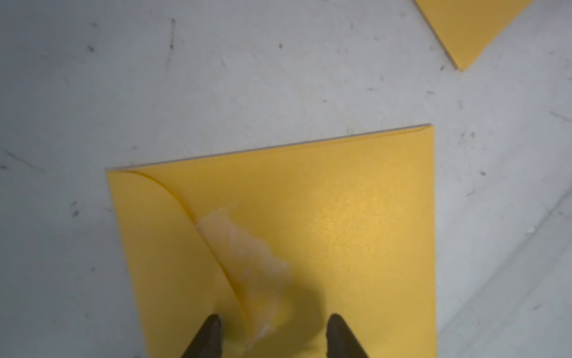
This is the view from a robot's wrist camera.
[request] Say the depth of the spot at (x=136, y=130). Give it in cm. Answer in JSON.
[reply] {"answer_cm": 8.2}
[request] camera to the spot at (x=153, y=220) distance pls
Give it in cm. Answer in JSON.
[reply] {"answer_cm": 8.8}
[request] Check if the spot at (x=496, y=261) is closer to camera than the spot at (x=195, y=67). Answer in JSON.
[reply] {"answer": false}
[request] Farther one, the spot at (x=44, y=287) or the spot at (x=493, y=257)? Answer in JSON.
[reply] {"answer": "spot at (x=493, y=257)"}
[request] What's the straight distance from the spot at (x=195, y=67) over to the spot at (x=493, y=257), in cm? Answer in JSON.
[reply] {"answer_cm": 12.9}
[request] Depth to the spot at (x=236, y=139), please. Give it in cm. Answer in JSON.
[reply] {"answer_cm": 8.7}
[request] If you measured straight from the spot at (x=44, y=287) to the spot at (x=496, y=261) with a ruler, what would you get, in cm? Answer in JSON.
[reply] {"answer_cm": 16.4}
